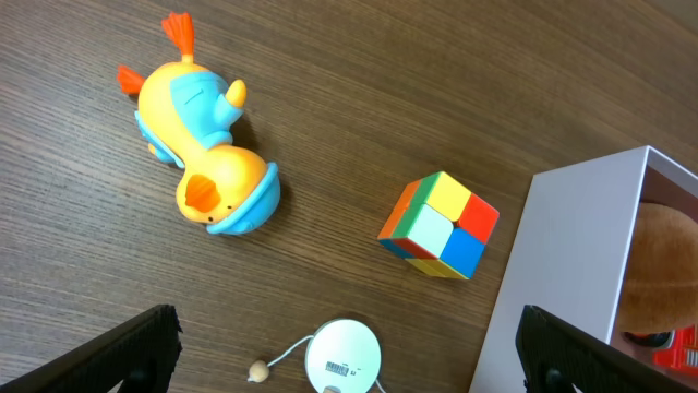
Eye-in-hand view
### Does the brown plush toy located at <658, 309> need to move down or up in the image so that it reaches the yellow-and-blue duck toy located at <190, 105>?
Up

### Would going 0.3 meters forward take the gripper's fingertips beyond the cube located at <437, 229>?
Yes

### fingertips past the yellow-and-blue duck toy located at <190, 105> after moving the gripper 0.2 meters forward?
Yes

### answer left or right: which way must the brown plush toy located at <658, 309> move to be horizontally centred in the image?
Left

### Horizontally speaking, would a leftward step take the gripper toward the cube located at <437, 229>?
No

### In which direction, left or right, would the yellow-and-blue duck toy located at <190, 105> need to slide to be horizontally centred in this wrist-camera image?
Right

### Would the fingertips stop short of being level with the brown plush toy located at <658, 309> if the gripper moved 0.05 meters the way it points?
Yes

